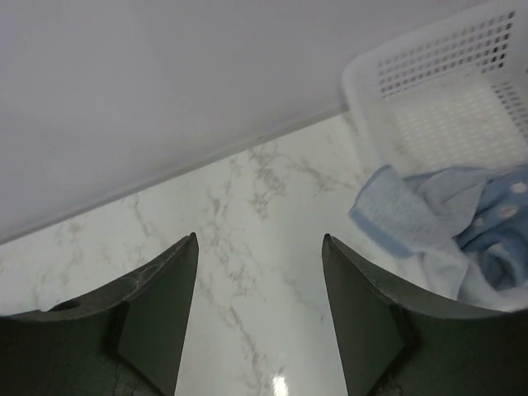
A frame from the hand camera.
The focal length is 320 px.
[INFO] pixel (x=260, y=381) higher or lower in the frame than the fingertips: lower
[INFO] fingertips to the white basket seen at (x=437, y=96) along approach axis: 34 centimeters
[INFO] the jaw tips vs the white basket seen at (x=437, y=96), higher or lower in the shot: lower
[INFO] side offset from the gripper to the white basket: right 26 centimeters
